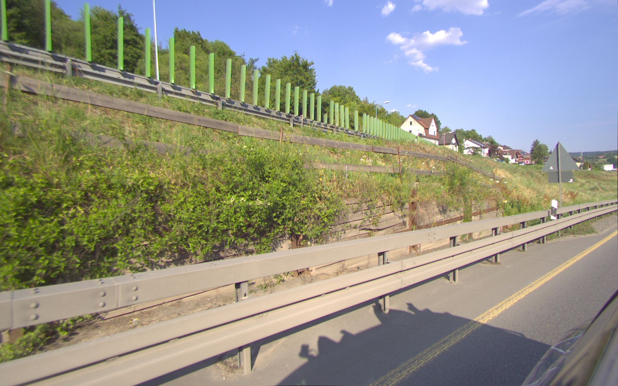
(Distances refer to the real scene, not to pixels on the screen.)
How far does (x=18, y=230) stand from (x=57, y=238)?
30cm

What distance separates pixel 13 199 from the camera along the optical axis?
279cm

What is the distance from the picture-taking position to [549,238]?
30.5ft

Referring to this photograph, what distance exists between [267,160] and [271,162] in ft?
0.22

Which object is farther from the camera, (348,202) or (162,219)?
(348,202)

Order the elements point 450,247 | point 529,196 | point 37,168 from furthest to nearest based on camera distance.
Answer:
point 529,196 > point 450,247 > point 37,168

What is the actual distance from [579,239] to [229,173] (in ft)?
34.9

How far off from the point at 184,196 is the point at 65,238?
3.87 feet

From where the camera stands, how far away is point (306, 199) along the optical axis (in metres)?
5.14

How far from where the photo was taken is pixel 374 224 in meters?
6.57

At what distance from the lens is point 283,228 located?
5.06m

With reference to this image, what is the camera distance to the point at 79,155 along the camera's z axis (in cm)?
350

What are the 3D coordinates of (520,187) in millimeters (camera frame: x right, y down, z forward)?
(11918, -103, 17671)

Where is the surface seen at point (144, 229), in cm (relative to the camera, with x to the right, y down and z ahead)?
(-187, 45, 374)

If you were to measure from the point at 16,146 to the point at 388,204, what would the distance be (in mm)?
6187

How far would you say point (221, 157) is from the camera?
407 centimetres

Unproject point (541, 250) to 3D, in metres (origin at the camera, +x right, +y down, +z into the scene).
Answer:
(5.84, 1.45, 7.88)

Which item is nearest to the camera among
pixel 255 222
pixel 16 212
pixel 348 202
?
pixel 16 212

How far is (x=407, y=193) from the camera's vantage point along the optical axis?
289 inches

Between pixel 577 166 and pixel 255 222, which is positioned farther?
pixel 577 166

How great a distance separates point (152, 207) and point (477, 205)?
1011 centimetres

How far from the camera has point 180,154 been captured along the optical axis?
4.16 m

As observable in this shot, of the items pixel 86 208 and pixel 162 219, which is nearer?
pixel 86 208
